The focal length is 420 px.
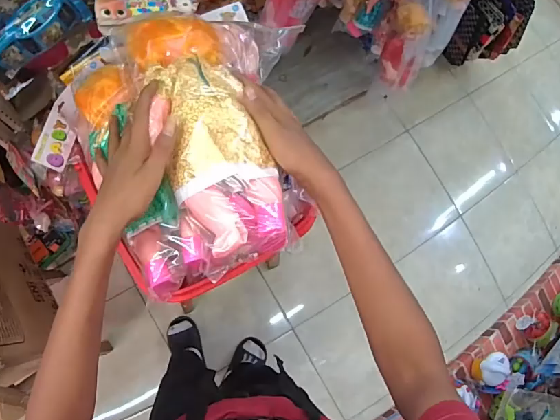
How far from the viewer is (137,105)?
0.418m

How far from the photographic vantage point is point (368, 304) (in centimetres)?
41.9

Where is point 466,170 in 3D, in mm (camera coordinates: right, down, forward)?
(779, -165, 1629)

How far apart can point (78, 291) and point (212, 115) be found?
0.715 feet

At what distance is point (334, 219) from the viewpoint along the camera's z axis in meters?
0.432

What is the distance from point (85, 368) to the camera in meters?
0.341

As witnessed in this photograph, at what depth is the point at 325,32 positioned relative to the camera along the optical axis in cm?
161.2

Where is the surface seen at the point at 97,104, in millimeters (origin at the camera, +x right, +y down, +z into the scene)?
(-226, -136, 485)

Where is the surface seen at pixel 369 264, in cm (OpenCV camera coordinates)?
(8.9, 5.3, 41.3)

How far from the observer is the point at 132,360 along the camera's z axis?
1.374 m

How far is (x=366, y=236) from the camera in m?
0.414

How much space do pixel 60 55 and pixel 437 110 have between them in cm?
138.7

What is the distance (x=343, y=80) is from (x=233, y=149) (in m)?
1.264

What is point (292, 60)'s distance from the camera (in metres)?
1.602

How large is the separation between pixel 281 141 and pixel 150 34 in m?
0.205

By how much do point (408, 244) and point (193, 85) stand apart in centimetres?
123.6

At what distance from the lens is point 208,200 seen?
400 millimetres

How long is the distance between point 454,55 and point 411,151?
1.398ft
